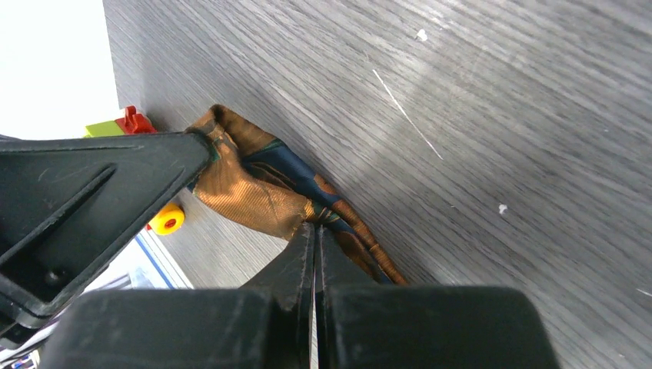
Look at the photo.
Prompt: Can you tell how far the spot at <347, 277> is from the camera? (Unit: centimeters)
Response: 8.5 cm.

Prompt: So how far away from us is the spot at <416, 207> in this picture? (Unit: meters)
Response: 0.118 m.

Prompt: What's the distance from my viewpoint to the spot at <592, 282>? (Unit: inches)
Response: 3.5 in.

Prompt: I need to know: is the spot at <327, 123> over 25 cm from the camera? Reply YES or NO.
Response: NO.

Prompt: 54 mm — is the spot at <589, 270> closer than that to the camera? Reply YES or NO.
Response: NO.

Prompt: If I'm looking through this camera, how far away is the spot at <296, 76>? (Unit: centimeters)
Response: 13.5 cm.

